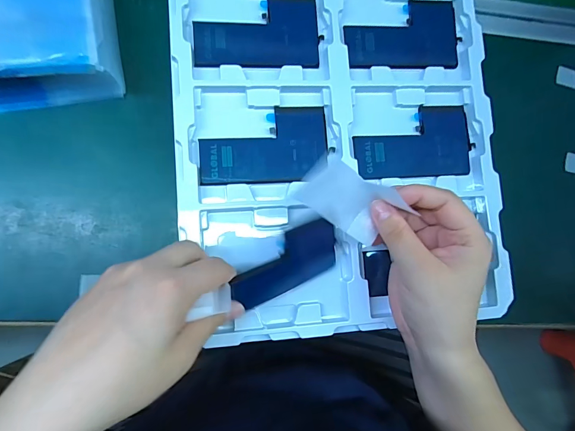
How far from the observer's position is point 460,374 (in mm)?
239

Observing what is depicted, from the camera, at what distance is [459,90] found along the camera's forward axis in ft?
1.07

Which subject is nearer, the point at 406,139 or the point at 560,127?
the point at 406,139

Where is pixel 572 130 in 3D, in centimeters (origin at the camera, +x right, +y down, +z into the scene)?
(31.1, -9.3, 38.7)

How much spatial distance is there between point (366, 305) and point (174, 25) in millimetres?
281

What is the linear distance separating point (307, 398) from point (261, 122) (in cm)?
23.3

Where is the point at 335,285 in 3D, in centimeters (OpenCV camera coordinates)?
(4.1, 6.1, 29.4)

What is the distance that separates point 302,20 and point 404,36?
9.7 centimetres

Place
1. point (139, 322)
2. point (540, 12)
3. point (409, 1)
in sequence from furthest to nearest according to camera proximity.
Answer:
1. point (540, 12)
2. point (409, 1)
3. point (139, 322)

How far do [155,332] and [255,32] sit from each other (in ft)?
0.84

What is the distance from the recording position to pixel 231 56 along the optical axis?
294 mm

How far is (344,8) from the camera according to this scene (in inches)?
12.44

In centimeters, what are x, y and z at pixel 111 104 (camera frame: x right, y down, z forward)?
(-15.5, -9.7, 29.7)

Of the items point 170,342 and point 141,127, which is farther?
point 141,127

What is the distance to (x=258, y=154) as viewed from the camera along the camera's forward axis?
28.9cm

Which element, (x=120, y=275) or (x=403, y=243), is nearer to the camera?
(x=120, y=275)

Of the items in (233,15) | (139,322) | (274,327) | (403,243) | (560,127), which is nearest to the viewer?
(139,322)

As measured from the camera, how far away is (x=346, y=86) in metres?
0.30

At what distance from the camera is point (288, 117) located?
29.9 cm

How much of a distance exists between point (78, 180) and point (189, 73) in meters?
0.13

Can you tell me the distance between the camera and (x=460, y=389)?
0.24m

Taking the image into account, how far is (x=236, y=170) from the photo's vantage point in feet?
0.93

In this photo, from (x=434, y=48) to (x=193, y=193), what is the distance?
0.860ft
